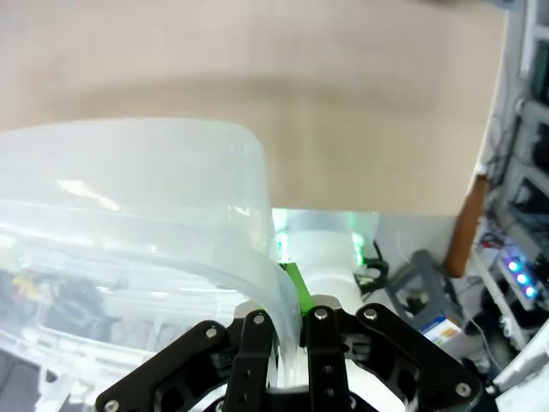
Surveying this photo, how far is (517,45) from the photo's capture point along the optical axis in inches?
38.83

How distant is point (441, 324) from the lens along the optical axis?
127.4 centimetres

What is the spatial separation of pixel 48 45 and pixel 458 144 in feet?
1.885

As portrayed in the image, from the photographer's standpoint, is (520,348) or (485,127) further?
(520,348)

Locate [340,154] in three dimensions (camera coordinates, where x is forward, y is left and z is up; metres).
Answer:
(0.387, -0.083, 0.074)

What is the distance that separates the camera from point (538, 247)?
3.366 ft

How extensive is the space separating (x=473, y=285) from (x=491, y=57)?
197.9 centimetres

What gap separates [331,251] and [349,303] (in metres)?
0.110

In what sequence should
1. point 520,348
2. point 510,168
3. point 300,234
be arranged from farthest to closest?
point 510,168
point 520,348
point 300,234

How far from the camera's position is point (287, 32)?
0.304 meters

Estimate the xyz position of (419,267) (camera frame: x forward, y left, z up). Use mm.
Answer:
(1567, -788, -301)

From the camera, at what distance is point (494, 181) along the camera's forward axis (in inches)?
55.80

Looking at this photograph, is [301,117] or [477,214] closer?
[301,117]

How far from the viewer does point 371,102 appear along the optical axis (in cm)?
34.8

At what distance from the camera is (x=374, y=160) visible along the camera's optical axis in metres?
0.391

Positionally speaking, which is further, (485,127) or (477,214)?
(477,214)

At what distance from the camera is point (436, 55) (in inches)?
12.18

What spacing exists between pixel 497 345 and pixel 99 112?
2.208 meters

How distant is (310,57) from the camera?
32.1 cm

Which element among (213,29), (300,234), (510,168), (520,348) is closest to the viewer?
(213,29)

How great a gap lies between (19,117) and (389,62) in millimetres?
525

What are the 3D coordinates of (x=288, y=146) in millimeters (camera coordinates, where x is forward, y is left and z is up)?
(382, -17, 82)

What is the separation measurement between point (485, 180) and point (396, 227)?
540 mm
